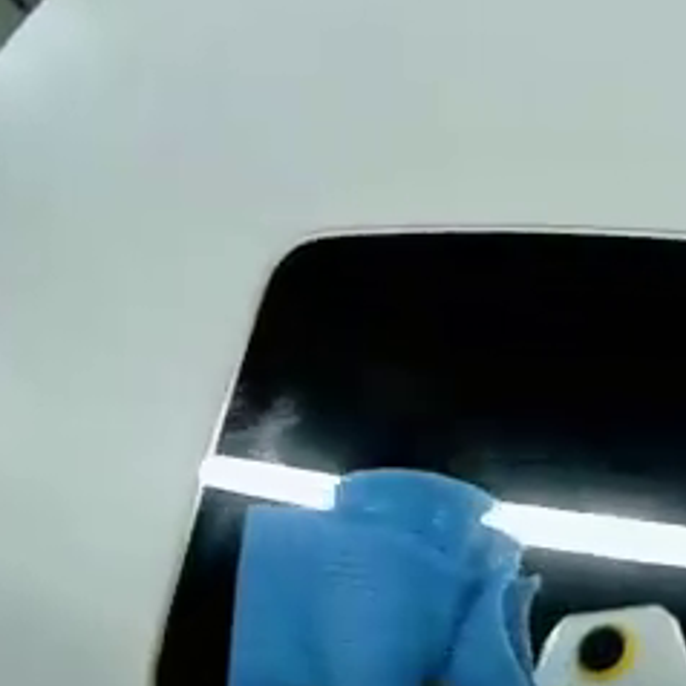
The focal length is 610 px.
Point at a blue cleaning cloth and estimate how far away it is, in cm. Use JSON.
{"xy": [384, 600], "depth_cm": 10.7}
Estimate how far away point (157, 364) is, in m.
0.208
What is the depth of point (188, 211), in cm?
23.3
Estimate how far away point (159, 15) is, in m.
0.350
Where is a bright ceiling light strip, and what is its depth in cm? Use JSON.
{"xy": [609, 537], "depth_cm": 12.7}
